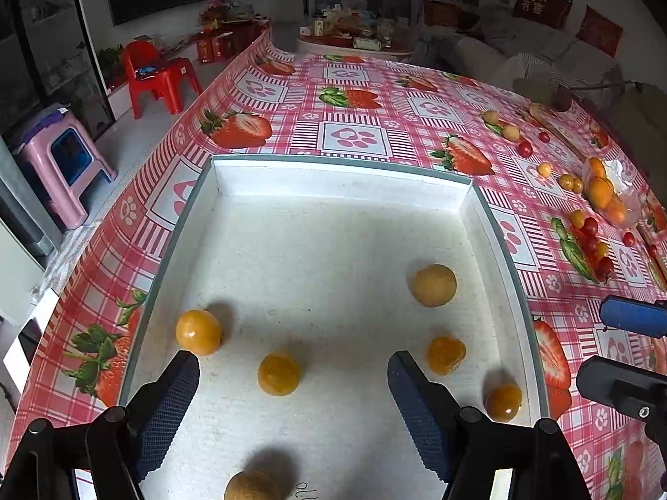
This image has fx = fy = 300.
I'm curious how wide the orange fruit is.
1: 3.3 cm
2: 2.1 cm
2
Let me check the distance from the white tray at x=502, y=256 to the orange fruit at x=279, y=373.
1: 15.4 cm
2: 33.8 cm
1
camera to the orange fruit distance pls
1: 33.1 cm
2: 20.8 cm
3: 8.2 cm
4: 13.0 cm
4
Depth of the white tray from the viewer?
1: 15.5 cm
2: 22.5 cm
1
